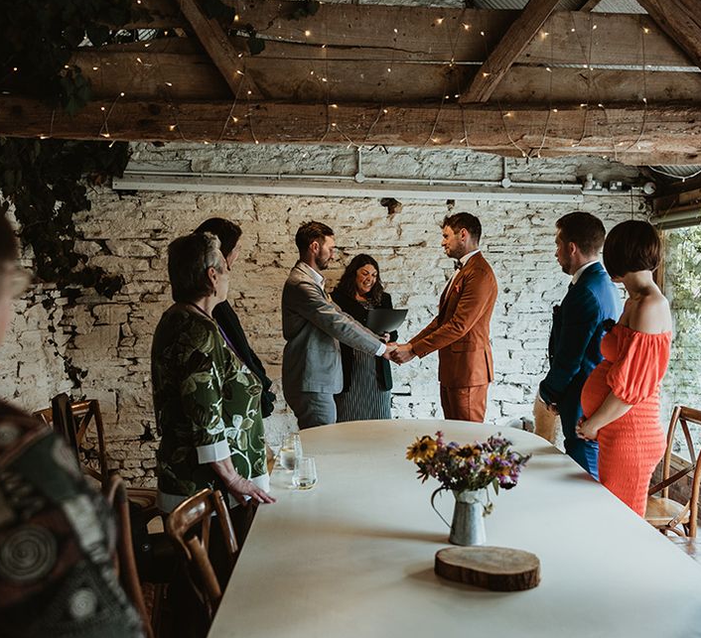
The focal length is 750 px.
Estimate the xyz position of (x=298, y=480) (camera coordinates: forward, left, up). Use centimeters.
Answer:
(262, 18, -56)

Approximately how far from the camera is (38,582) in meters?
0.83

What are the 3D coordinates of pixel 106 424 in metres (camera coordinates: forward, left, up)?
(5.83, 1.90, -0.82)

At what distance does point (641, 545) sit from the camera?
6.80 feet

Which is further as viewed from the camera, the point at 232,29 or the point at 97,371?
the point at 97,371

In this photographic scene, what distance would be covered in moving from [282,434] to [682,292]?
3.24m

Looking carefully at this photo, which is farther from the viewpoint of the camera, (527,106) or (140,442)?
(140,442)

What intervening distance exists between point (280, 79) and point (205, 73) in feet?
1.30

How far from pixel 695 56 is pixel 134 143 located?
3.87 meters

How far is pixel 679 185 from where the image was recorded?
563cm

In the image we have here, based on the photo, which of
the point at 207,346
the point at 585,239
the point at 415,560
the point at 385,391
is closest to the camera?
the point at 415,560

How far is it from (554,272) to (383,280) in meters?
1.36

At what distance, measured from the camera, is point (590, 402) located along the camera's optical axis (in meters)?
3.09

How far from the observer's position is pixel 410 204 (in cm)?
589

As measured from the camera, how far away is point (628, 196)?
19.7 ft

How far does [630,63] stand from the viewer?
3972 millimetres

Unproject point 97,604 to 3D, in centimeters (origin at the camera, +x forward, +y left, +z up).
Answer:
(87, 29, -33)

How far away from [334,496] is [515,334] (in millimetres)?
3755

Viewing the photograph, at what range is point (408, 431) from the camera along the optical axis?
357cm

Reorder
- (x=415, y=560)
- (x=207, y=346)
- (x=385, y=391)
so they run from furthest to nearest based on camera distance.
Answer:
(x=385, y=391) → (x=207, y=346) → (x=415, y=560)

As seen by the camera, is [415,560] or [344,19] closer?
[415,560]

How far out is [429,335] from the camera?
4645 mm

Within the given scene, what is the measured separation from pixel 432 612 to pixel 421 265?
438 cm
